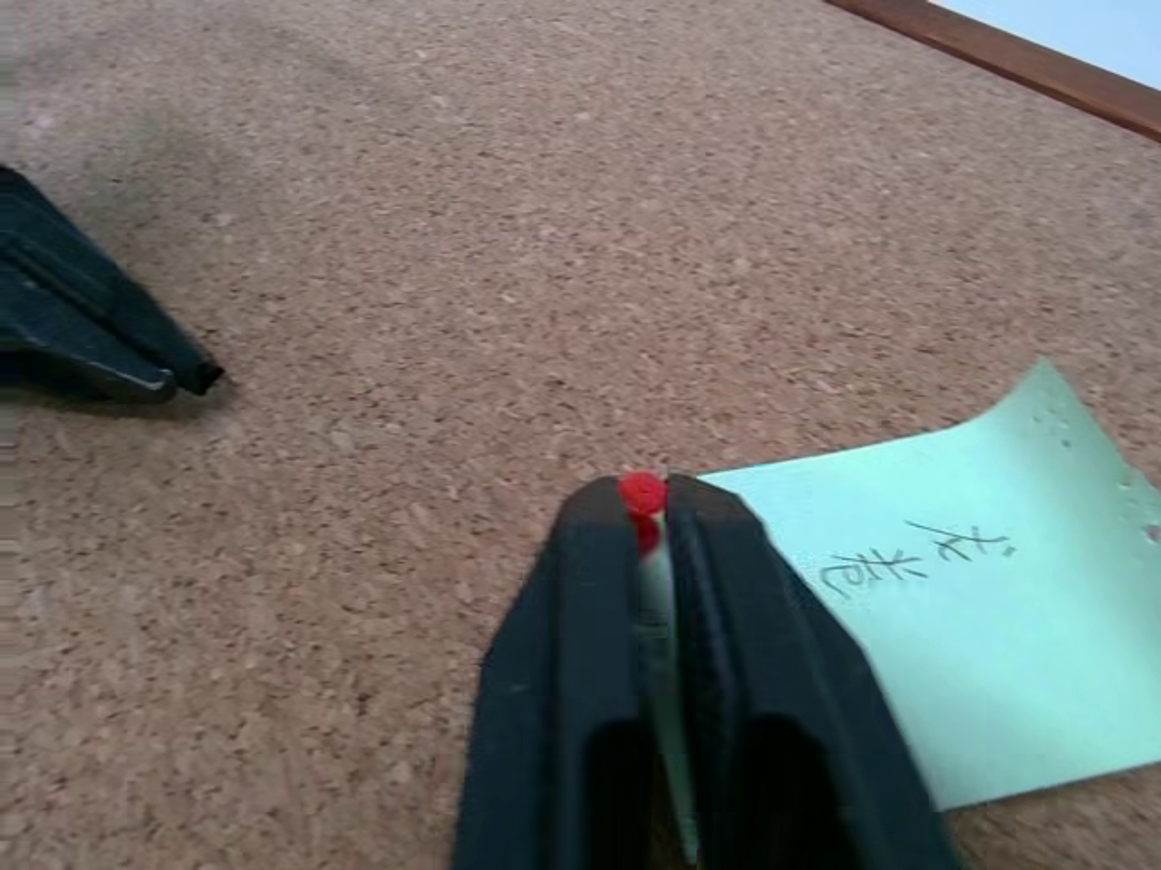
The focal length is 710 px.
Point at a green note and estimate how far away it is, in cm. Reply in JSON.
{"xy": [962, 633], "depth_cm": 9.7}
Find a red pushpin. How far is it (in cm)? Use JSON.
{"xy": [637, 495], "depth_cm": 9.4}
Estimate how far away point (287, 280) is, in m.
0.14
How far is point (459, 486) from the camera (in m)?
0.11
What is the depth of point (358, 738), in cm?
8.9
